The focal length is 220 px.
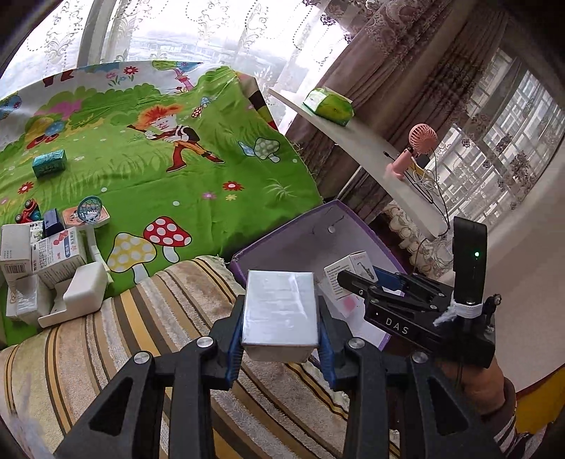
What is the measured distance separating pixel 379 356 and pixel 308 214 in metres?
0.339

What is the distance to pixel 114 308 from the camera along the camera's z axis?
0.132 metres

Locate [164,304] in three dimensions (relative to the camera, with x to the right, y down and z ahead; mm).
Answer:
(-87, 45, 145)

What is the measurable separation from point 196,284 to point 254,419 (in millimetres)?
117

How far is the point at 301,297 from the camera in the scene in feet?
0.332

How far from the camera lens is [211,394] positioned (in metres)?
0.101

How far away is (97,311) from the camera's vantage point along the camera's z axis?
129 millimetres

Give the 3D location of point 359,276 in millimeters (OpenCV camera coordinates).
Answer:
(82, 32, 209)

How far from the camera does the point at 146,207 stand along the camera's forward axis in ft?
0.854

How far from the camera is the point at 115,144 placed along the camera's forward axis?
0.989 feet

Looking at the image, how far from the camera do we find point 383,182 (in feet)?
1.502

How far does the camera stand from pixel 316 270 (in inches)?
18.14

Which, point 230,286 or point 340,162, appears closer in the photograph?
point 230,286

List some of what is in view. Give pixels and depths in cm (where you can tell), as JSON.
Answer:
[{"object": "green cartoon sheet", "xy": [159, 170], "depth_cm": 31.0}, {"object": "plain white box", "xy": [281, 311], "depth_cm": 9.7}, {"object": "teal box", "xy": [49, 163]}, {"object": "purple box", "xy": [318, 230], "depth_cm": 52.4}]

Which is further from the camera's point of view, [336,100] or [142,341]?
[336,100]

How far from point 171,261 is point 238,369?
194 mm

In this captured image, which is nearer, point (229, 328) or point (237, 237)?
point (229, 328)

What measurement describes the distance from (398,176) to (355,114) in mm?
713
